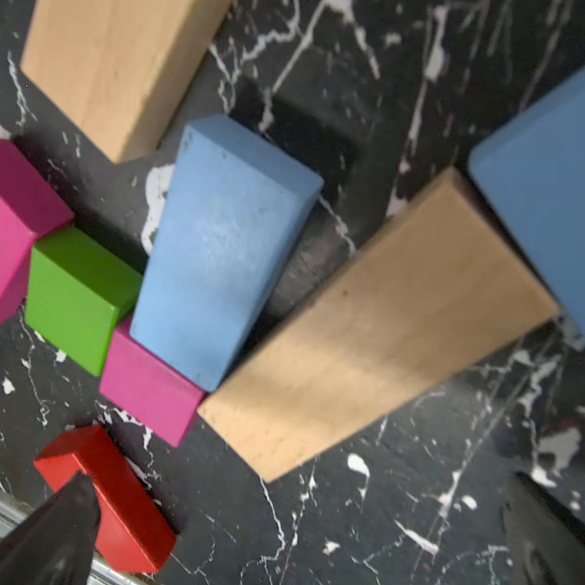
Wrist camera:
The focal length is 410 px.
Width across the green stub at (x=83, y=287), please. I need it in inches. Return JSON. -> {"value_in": 1.2}
